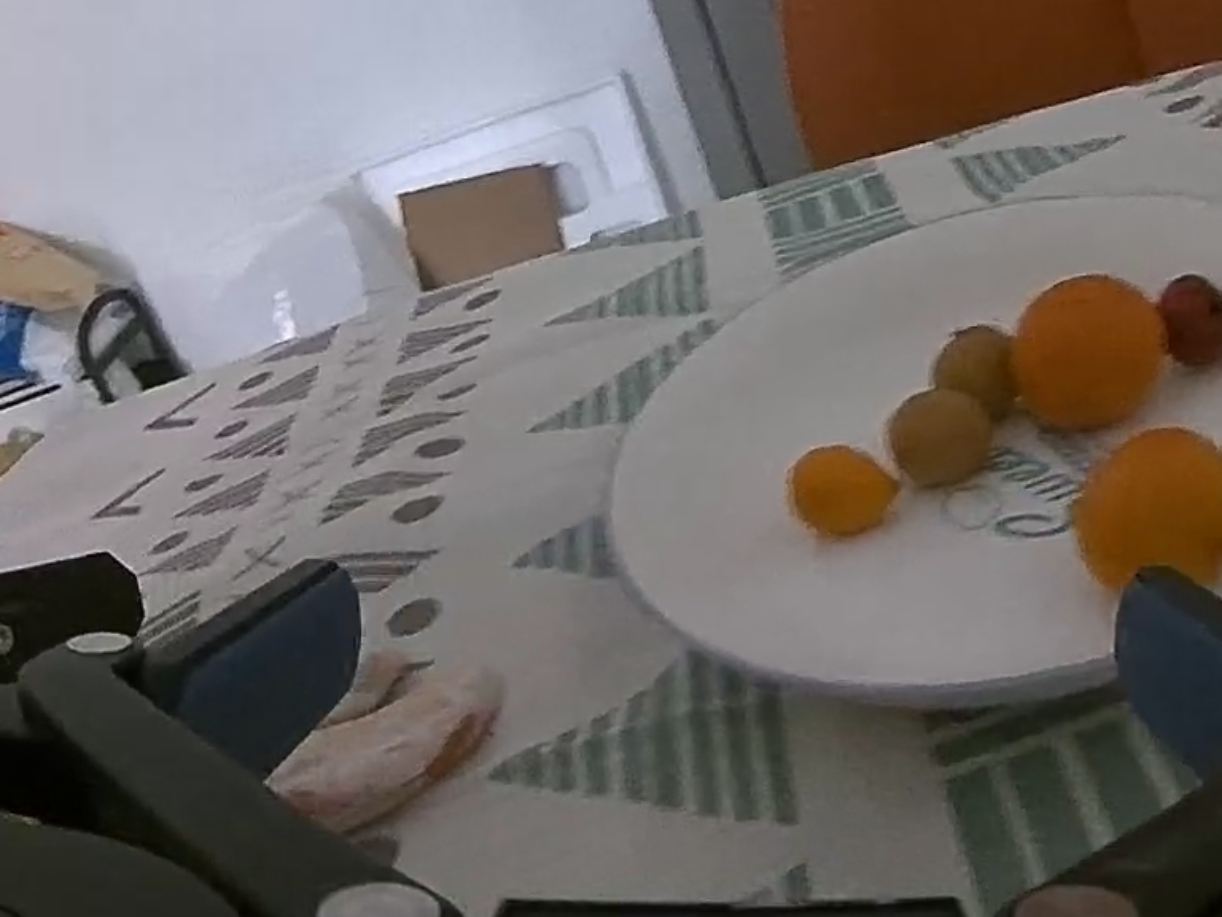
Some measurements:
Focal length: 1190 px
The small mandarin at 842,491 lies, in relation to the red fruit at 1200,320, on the left side of it in the image.
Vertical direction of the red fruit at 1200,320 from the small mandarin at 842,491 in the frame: up
